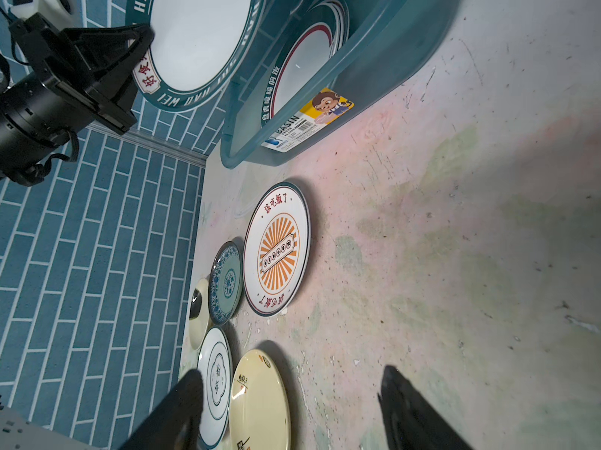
If the sticker at (329, 105) were slid right in the camera's view with the gripper held still, would the two get closer?

no

Counting everything to the gripper's right as seen by the camera, is the sticker at (329, 105) one of the things counted?

yes

